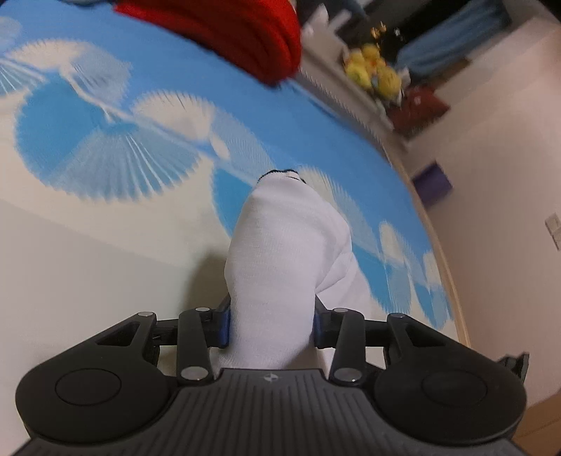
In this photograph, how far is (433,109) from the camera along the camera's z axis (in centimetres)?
113.6

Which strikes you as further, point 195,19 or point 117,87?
point 195,19

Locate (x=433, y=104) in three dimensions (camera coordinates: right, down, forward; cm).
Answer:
(90.9, -73.7, 113.5)

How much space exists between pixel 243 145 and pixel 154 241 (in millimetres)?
256

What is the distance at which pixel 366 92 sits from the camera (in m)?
1.175

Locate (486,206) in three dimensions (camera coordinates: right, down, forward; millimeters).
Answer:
(1150, -153, 1052)

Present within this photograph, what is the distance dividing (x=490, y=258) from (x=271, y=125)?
1235 mm

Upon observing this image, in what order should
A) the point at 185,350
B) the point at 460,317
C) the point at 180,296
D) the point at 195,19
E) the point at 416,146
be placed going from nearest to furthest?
the point at 185,350
the point at 180,296
the point at 195,19
the point at 460,317
the point at 416,146

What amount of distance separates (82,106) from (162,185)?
0.532 feet

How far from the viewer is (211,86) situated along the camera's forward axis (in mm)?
457

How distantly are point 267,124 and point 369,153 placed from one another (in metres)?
0.634

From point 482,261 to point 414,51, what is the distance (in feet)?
4.876

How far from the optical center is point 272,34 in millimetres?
519

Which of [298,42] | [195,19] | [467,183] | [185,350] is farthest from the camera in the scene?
[467,183]

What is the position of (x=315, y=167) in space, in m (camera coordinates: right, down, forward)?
(0.092, -0.149, 0.560)

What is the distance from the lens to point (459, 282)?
3.515ft

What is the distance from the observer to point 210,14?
468 millimetres

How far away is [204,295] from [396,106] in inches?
60.64

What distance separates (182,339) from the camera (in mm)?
76

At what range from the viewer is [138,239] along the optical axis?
21.6 centimetres

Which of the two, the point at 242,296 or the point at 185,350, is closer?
the point at 185,350

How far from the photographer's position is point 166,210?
0.845 ft
